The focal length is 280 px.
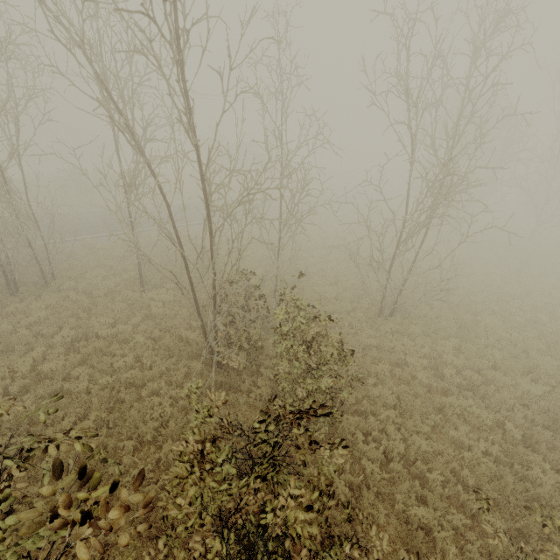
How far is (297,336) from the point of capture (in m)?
6.09

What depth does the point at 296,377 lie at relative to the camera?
6250 millimetres

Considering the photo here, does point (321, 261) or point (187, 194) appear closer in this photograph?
point (321, 261)

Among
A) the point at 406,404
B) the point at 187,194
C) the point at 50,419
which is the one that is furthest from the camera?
the point at 187,194

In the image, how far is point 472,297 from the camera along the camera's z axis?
15.1m

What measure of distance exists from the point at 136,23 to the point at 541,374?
15.8 metres

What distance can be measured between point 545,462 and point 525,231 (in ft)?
98.7

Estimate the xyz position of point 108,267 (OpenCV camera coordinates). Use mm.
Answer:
(-9273, -684, 15102)

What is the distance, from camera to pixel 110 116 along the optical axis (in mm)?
6613

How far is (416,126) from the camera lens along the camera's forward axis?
29.4 ft

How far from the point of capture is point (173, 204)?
94.6 ft

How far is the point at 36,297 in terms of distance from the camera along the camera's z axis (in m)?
12.5

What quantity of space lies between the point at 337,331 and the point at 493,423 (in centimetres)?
553

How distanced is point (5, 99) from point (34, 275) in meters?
6.76

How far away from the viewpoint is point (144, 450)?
274 inches

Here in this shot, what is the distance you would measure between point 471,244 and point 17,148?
2880cm

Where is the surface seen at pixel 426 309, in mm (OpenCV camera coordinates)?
(6756, 1351, 12906)

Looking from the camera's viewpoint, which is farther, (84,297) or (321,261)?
(321,261)

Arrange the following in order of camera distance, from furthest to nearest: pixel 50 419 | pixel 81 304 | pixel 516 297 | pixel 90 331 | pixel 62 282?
pixel 516 297, pixel 62 282, pixel 81 304, pixel 90 331, pixel 50 419

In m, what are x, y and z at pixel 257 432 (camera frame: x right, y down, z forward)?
(-0.19, 1.30, 2.38)

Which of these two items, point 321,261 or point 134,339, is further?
point 321,261
